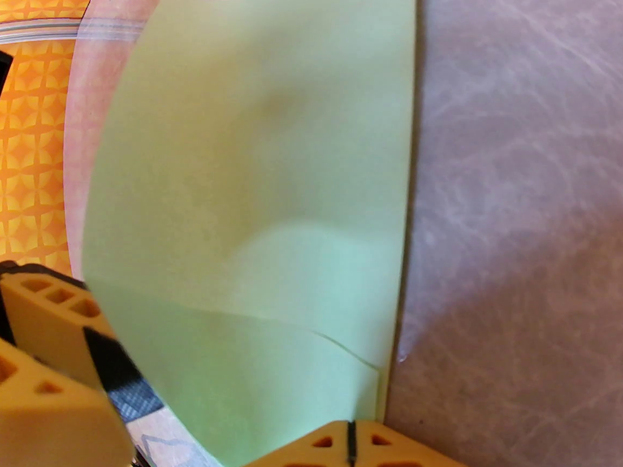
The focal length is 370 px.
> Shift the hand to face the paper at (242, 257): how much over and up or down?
3.5 centimetres to the left, then 2.8 centimetres up
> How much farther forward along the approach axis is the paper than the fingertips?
4.2 centimetres
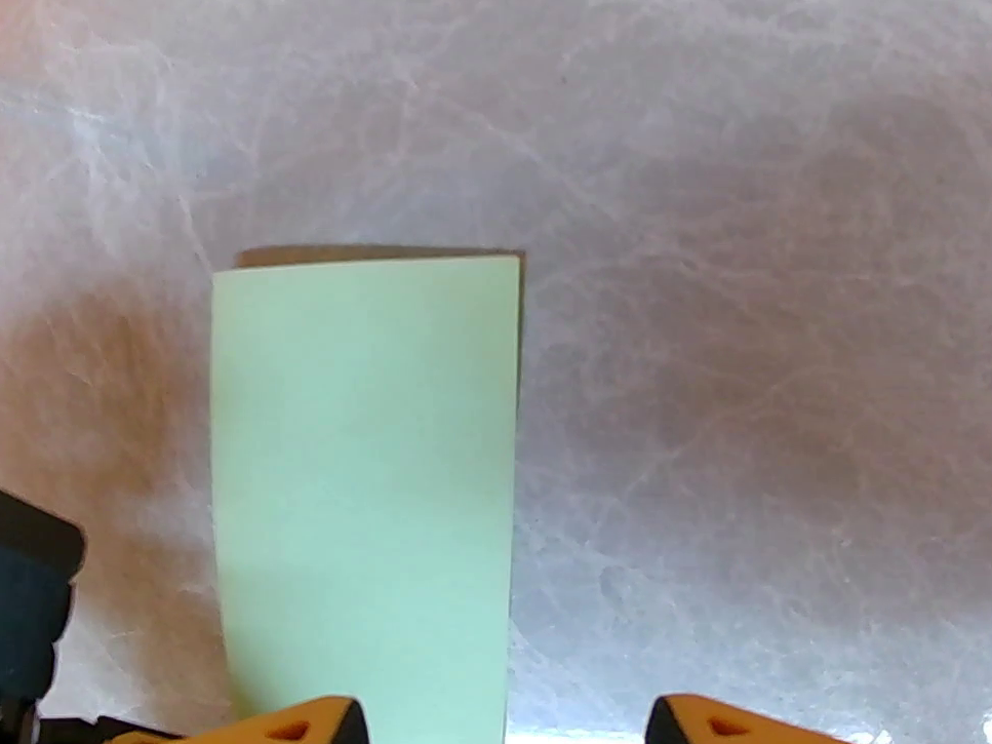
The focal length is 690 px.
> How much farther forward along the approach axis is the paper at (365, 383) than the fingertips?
10.5 centimetres
